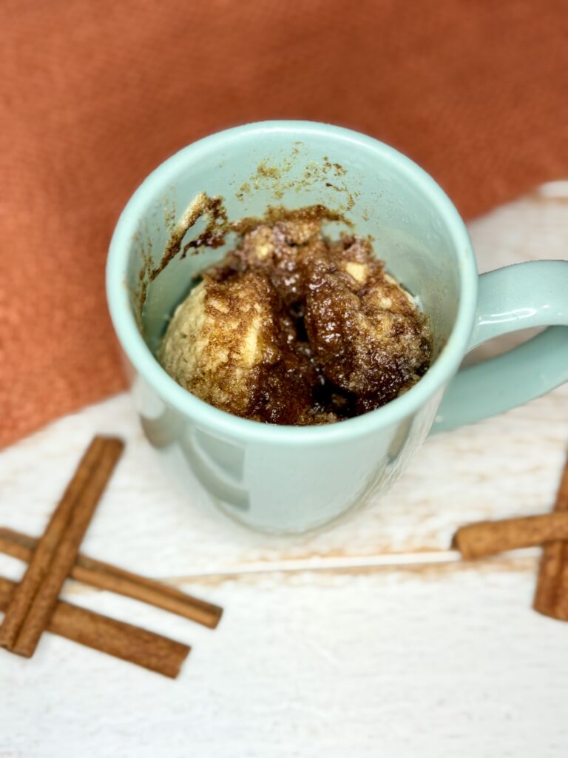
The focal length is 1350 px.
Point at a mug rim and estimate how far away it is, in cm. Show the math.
Location: (254, 427)
Endpoints: (106, 278), (472, 314)
Apparent span = sqrt((472 - 106)^2 + (314 - 278)^2) = 368 px
Actual span: about 8.7 cm
Depth = focal length * actual span / apparent span = 1350 * 8.7 / 368 = 31.9 cm
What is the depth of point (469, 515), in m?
0.402
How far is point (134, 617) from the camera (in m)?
0.382
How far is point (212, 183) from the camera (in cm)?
35.4
